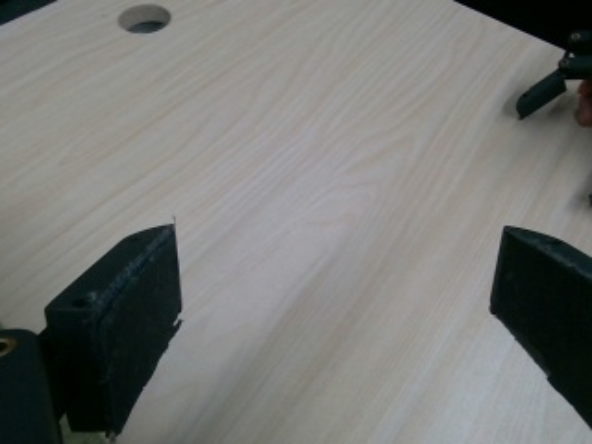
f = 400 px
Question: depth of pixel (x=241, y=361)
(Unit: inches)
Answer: about 8.9 in

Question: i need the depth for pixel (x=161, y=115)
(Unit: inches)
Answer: about 12.7 in

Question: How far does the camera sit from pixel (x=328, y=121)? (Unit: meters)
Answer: about 0.329 m

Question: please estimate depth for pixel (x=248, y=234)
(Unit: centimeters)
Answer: about 27.0 cm

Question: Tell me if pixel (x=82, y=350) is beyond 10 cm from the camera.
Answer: no

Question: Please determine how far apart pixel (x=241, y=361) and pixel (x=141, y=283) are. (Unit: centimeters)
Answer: about 16.4 cm

